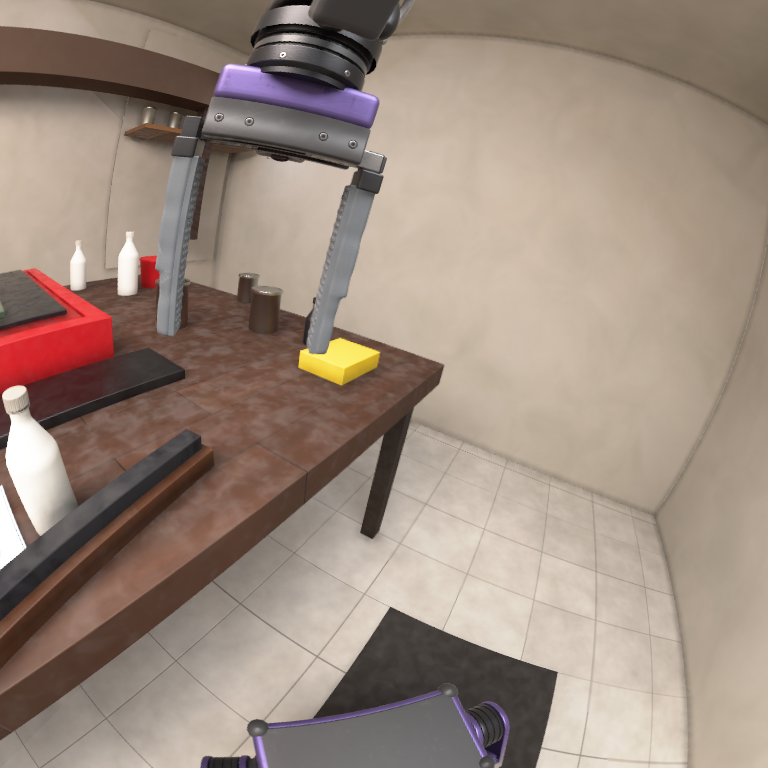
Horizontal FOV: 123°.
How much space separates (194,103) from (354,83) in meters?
2.502

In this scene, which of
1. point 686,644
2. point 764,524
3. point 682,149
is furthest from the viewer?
point 682,149

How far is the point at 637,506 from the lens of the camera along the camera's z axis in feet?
5.839

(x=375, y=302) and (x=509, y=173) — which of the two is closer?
(x=509, y=173)

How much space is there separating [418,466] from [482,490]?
1.201 feet

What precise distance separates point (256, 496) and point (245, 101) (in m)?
0.444

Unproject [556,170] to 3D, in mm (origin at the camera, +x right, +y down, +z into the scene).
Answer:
(913, -1130, 1516)

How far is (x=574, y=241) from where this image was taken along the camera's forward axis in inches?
62.86

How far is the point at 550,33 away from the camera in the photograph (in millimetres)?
1130

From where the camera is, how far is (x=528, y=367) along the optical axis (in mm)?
1903

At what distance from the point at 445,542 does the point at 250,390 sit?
109.0 centimetres

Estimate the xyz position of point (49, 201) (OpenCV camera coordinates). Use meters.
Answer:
(-2.003, -1.093, 1.276)

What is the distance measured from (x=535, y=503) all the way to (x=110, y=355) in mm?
1937

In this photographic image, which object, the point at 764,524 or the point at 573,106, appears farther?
the point at 573,106

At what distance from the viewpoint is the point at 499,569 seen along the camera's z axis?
50.76 inches

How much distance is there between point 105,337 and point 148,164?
2067mm

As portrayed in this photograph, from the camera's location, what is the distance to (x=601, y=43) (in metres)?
1.027

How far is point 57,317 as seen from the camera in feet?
1.867

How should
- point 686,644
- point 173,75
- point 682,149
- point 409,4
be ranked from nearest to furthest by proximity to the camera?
point 409,4 → point 686,644 → point 682,149 → point 173,75

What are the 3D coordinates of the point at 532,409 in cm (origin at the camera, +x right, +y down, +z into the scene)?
(85.9, 14.8, 195.5)

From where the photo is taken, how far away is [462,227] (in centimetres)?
184.2

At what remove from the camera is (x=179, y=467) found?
1.349 feet

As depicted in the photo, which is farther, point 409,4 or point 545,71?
point 545,71
